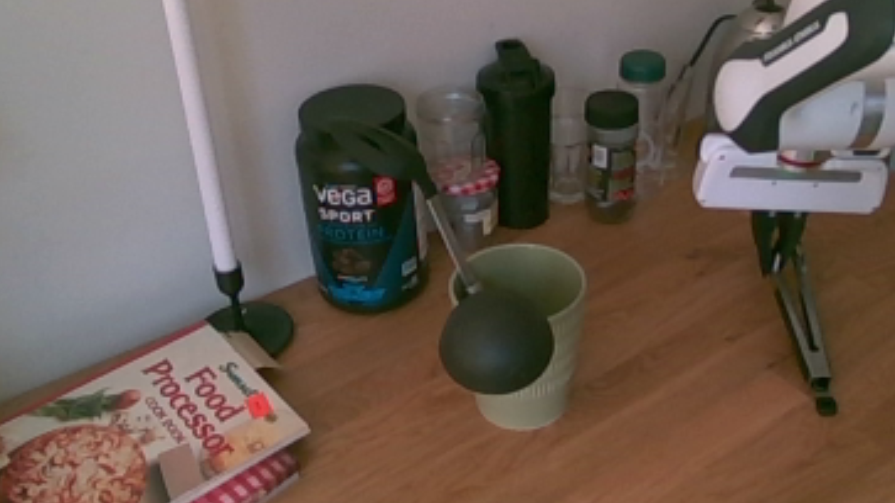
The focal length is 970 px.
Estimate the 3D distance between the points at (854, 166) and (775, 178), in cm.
7.8
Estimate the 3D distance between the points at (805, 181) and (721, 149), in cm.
9.8
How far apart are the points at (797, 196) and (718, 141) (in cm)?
10.5
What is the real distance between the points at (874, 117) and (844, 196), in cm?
20.1
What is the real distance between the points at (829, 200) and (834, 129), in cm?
20.4
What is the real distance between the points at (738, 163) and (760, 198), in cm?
5.1
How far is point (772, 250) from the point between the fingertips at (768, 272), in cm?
4.1
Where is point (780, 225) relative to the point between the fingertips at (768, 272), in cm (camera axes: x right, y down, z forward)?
0.1, -5.5, -4.8
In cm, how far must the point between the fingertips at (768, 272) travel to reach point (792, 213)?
9.0
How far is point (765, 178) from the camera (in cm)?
100.3
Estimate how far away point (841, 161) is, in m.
0.980
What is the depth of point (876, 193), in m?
1.012
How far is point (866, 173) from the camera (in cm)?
100.0
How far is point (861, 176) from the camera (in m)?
1.005
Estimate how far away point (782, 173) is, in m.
1.003
